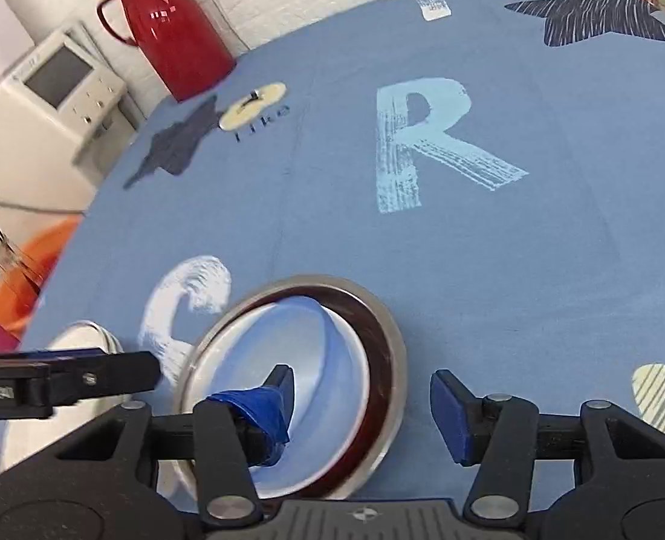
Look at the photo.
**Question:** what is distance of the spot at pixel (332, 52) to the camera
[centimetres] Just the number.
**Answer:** 61.4

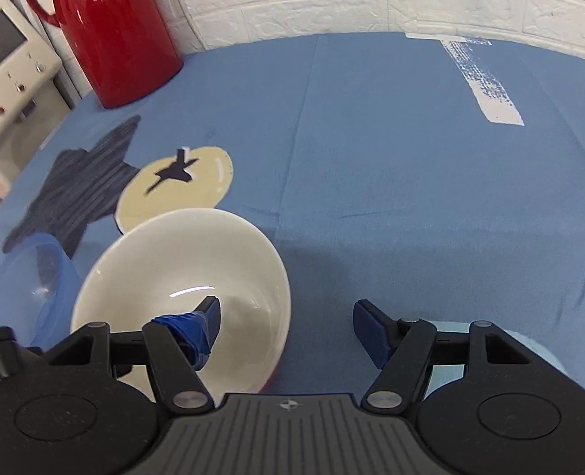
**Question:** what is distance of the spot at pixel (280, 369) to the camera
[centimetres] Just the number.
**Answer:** 16.1

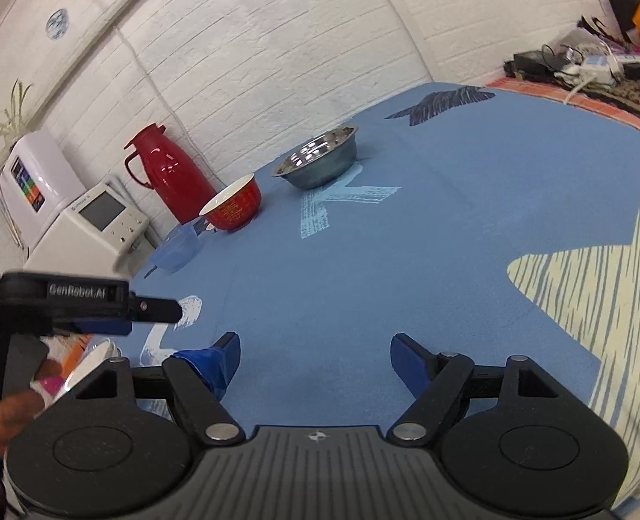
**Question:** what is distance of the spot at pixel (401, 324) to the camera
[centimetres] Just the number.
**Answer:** 17.6

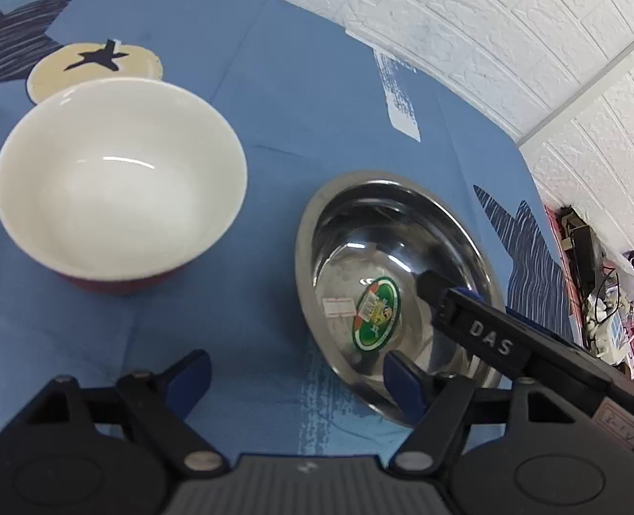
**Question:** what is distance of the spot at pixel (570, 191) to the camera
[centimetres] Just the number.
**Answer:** 63.7

